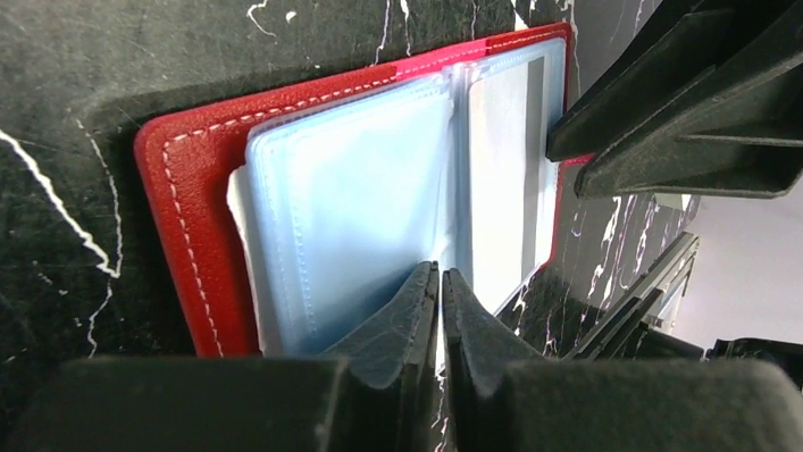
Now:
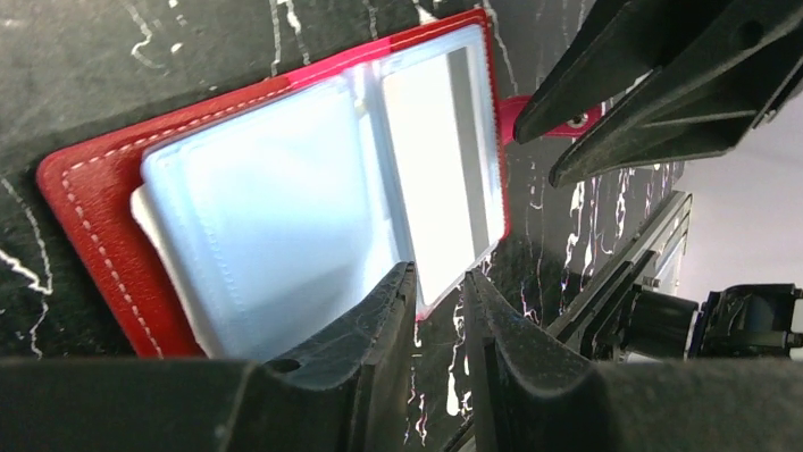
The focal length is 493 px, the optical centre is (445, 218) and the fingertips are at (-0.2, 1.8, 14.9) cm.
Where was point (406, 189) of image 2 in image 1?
[474, 201]
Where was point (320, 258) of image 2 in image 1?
[387, 266]
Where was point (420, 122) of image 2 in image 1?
[498, 133]
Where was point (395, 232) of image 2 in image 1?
[457, 246]
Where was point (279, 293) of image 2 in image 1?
[346, 301]
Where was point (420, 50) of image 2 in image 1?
[510, 57]
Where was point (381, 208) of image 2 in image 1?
[449, 219]
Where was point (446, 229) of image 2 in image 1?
[501, 247]
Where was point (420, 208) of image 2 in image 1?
[483, 222]
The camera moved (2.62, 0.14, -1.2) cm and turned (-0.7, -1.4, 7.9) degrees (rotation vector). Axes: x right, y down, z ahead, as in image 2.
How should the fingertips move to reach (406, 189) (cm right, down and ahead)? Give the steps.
In image 1: (474, 201)
Lens distortion: small
With the camera's turn undone = (474, 201) rotated by (0.7, 1.4, -7.9) degrees = (483, 190)
Disparity in x = 483 - 406 = 77 px
Pixels from centre = 483 - 445 = 38 px
Depth = (focal length · move right - pixels from centre · move ahead) / disparity = (493 · 2.62 - 38 · (-1.2)) / 77 = (1291.66 - (-45.6)) / 77 = 1337.26 / 77 = 17.4 cm
Right of the camera = (x - centre x) · depth / focal length = (406 - 445) · 17.4 / 493 = -1.4 cm
Down from the camera = (y - centre y) · depth / focal length = (189 - 218) · 17.4 / 493 = -1.0 cm
From the fingertips = (right, down, depth) - fingertips = (-1.4, -1.0, 17.4) - (-0.2, 1.8, 14.9) = (-1.2, -2.8, 2.5) cm
Between the fingers? no
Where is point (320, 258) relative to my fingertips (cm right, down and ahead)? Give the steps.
In image 1: (387, 266)
Lens distortion: small
With the camera's turn undone = (387, 266) rotated by (0.7, 1.4, -7.9) degrees = (406, 266)
Disparity in x = 406 - 320 = 86 px
Pixels from centre = 406 - 445 = -39 px
Depth = (focal length · move right - pixels from centre · move ahead) / disparity = (493 · 2.62 - (-39) · (-1.2)) / 86 = (1291.66 - 46.8) / 86 = 1244.86 / 86 = 14.5 cm
Right of the camera = (x - centre x) · depth / focal length = (320 - 445) · 14.5 / 493 = -3.7 cm
Down from the camera = (y - centre y) · depth / focal length = (258 - 218) · 14.5 / 493 = 1.2 cm
From the fingertips = (right, down, depth) - fingertips = (-3.7, 1.2, 14.5) - (-0.2, 1.8, 14.9) = (-3.5, -0.6, -0.4) cm
Between the fingers? maybe
